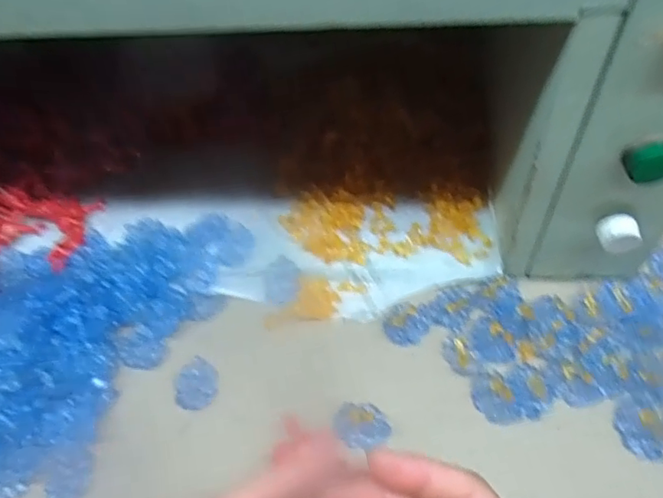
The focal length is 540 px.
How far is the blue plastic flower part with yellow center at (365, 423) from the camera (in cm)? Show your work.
Edges: (333, 426), (391, 426)
Real size ≈ 4.1 cm
Apparent size = 391 - 333 = 58 px
Distance = focal length * real size / apparent size = 540 * 4.1 / 58 = 38.2 cm
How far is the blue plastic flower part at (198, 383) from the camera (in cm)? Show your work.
Edges: (196, 356), (196, 410)
Real size ≈ 4.1 cm
Apparent size = 410 - 356 = 54 px
Distance = focal length * real size / apparent size = 540 * 4.1 / 54 = 41.0 cm
